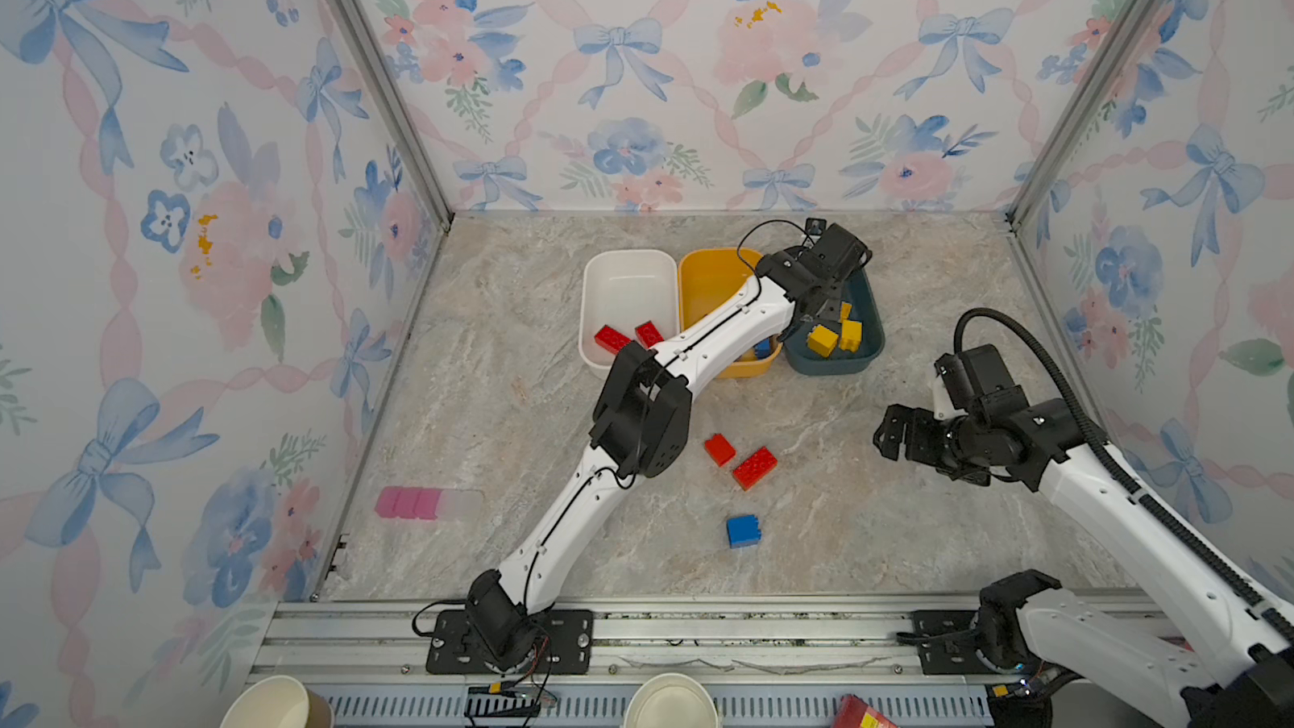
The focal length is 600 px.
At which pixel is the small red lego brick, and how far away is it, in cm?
(721, 451), 91.3 cm
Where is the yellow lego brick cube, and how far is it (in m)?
(823, 341), 1.012 m
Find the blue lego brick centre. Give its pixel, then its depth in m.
(745, 530), 0.844 m
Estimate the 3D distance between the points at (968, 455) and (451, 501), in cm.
69.3
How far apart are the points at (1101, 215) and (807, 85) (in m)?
0.548
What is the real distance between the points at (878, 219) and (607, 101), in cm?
58.8
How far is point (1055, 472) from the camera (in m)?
0.535
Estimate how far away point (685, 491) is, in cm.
88.0
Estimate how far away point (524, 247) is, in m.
1.179
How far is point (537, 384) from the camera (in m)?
0.989
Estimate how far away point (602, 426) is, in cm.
65.0
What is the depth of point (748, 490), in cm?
88.3
